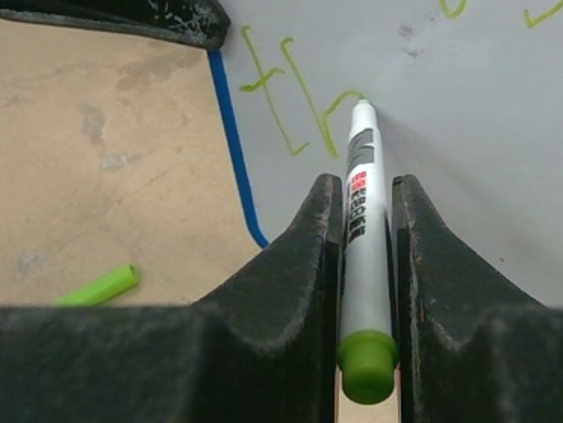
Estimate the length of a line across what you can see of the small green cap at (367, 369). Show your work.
Real span ≈ 1.0 cm
Endpoints: (367, 331), (367, 404)
Span in pixels = 404 − 331 = 73 px
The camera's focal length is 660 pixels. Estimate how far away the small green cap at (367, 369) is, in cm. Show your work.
Depth = focal length × real span / span in pixels = 660 × 1.0 / 73 = 9.0 cm
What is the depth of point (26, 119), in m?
0.413
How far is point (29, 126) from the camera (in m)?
0.408
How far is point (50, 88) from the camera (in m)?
0.426
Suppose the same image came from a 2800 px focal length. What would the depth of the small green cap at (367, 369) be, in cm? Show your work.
Depth = focal length × real span / span in pixels = 2800 × 1.0 / 73 = 38.4 cm
